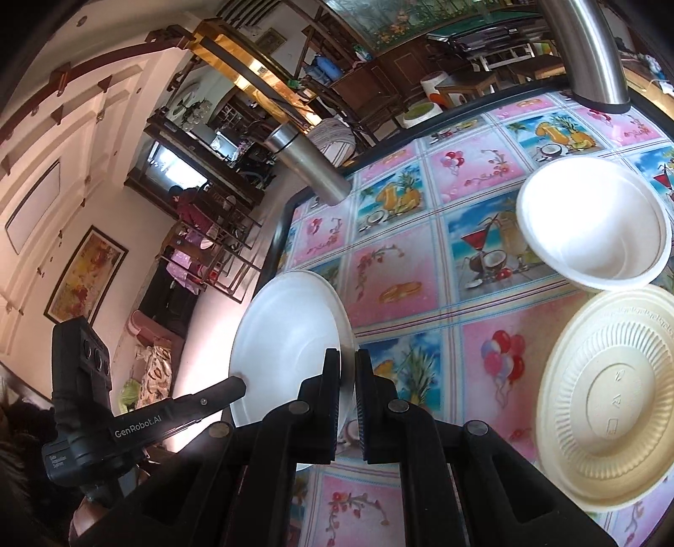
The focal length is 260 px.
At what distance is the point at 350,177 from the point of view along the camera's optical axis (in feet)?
1.69

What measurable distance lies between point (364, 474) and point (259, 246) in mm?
2967

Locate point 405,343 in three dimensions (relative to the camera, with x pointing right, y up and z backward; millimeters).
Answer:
(61, -54, -250)

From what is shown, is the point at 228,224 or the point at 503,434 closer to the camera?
the point at 503,434

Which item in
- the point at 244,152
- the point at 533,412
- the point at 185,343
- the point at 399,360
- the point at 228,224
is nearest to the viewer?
the point at 533,412

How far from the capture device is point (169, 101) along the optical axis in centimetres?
247.0

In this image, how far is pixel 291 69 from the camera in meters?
2.43

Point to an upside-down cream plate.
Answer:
(611, 396)

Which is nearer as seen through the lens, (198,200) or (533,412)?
(533,412)

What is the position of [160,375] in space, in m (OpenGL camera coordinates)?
(-2.537, -1.194, -2.788)

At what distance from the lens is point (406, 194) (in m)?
0.36

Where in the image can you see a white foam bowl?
[594, 227]

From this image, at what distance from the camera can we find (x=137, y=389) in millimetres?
2789

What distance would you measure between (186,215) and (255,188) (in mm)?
1924

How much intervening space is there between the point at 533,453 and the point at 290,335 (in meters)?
0.21

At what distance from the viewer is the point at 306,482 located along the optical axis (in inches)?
9.06

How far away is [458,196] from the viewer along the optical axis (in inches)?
11.70

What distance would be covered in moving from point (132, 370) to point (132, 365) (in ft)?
0.33

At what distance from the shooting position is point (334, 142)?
1221 mm
